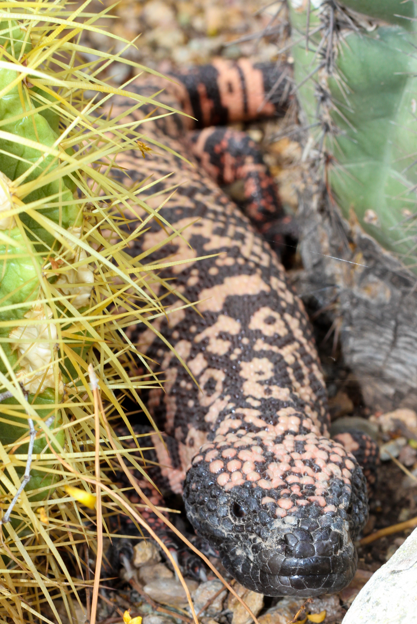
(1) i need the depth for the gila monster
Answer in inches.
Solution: ~11.7 inches
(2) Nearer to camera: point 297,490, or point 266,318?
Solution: point 297,490
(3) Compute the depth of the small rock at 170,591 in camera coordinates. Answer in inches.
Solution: ~10.5 inches
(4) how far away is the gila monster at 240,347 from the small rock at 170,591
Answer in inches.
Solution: ~3.4 inches
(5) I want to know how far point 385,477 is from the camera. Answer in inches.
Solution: ~12.6 inches
